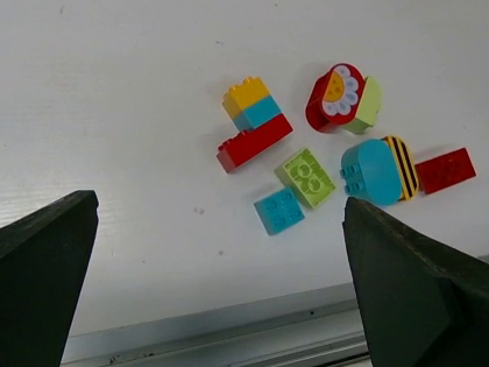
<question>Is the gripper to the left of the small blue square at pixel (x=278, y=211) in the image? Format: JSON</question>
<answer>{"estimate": true}</answer>
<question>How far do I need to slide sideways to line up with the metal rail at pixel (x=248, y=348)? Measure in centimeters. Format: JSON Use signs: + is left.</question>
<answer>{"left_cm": -1.6}</answer>
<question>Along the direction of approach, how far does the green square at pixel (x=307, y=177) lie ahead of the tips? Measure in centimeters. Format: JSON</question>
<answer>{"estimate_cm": 16.6}</answer>
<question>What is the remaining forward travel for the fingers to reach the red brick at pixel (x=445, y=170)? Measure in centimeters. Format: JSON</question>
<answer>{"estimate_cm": 19.5}</answer>
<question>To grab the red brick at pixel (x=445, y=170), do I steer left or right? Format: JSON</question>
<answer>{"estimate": "right"}</answer>
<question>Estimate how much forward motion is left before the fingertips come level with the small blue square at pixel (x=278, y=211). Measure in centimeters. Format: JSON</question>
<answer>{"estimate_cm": 13.2}</answer>
